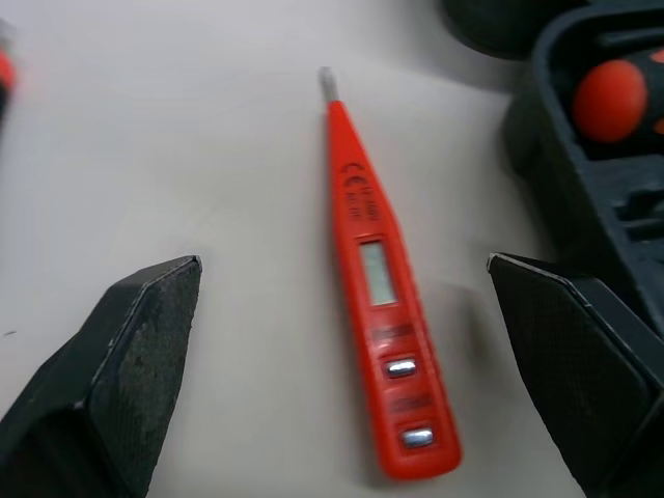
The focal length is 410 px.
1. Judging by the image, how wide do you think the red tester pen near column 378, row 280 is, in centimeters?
1.7
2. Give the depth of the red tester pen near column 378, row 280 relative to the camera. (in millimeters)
100
